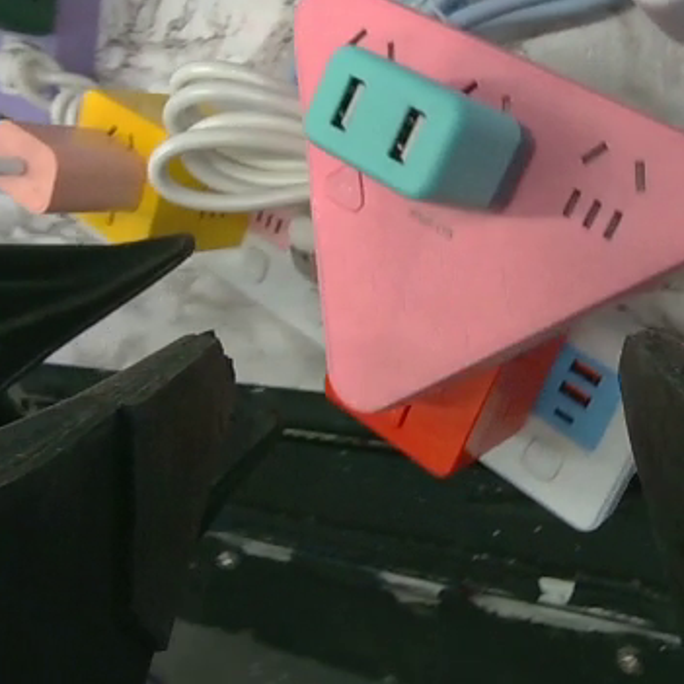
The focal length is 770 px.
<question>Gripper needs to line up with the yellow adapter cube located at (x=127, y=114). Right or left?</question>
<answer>left</answer>
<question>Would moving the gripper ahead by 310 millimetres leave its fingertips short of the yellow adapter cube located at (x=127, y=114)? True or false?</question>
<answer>false</answer>
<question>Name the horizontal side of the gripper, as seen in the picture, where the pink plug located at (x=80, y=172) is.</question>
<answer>left</answer>
